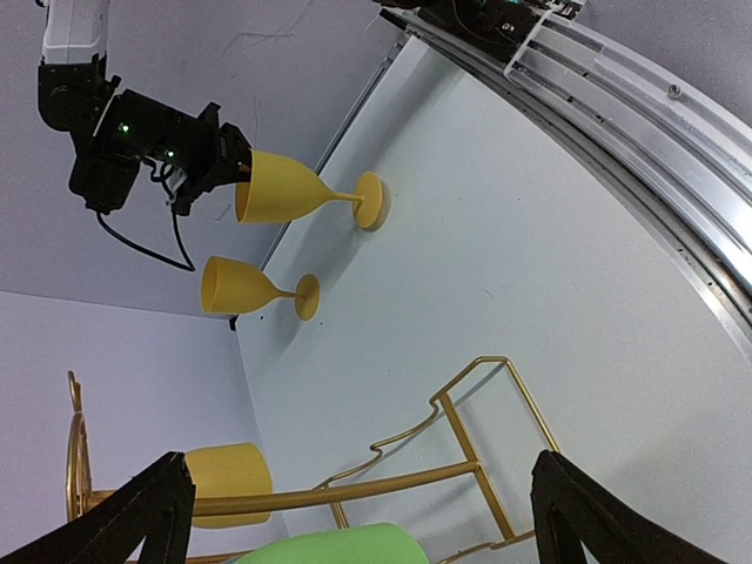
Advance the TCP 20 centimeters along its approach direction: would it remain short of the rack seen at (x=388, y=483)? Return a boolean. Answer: False
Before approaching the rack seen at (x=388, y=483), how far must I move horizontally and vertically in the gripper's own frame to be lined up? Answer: Right by 0.6 inches, down by 5.6 inches
